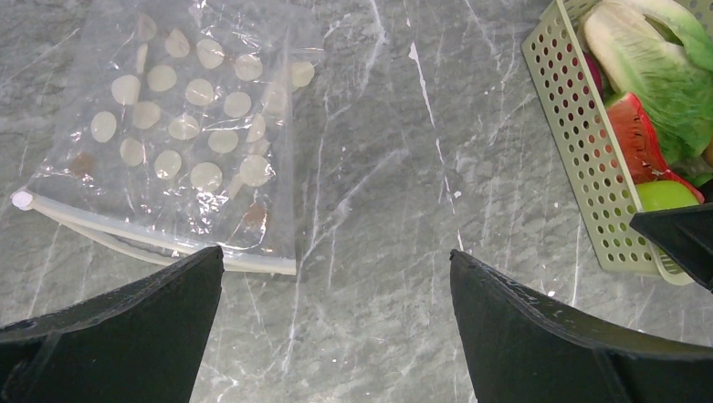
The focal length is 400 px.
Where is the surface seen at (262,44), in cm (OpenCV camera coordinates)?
(-10.0, -16.7, 42.0)

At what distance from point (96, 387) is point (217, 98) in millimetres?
369

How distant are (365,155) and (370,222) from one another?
7.1cm

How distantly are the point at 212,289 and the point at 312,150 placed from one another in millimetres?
281

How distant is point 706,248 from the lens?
296 millimetres

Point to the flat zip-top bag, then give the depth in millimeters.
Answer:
(184,117), 396 millimeters

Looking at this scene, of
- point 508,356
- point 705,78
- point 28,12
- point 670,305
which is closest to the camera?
point 508,356

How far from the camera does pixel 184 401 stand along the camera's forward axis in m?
0.117

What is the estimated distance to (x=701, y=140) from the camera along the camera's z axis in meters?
0.387

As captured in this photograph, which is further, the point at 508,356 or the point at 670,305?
the point at 670,305

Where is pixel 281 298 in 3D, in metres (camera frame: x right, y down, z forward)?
(-0.072, 0.094, 0.377)

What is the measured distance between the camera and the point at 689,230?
0.306 meters

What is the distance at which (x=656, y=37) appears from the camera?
375 mm

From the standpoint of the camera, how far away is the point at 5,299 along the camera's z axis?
348 millimetres

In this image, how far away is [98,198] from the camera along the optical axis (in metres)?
0.372

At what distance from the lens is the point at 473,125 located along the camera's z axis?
0.433 m

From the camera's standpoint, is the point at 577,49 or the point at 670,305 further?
the point at 670,305

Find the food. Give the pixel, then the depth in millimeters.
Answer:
(668, 71), 375 millimeters

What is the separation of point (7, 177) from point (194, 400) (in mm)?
276
